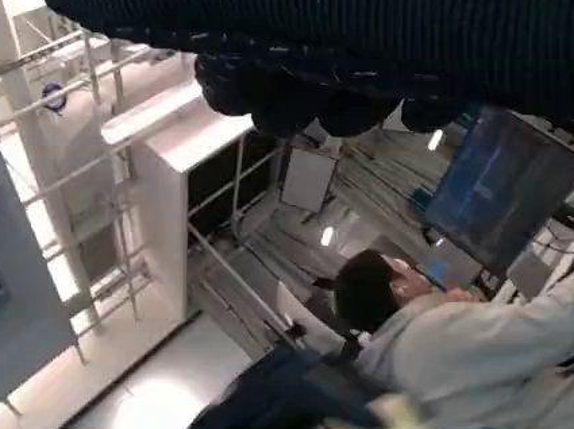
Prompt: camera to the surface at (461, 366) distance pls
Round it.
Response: 99 cm.

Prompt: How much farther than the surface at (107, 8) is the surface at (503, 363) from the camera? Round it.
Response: 89 cm.

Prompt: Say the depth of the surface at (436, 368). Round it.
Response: 100 cm.

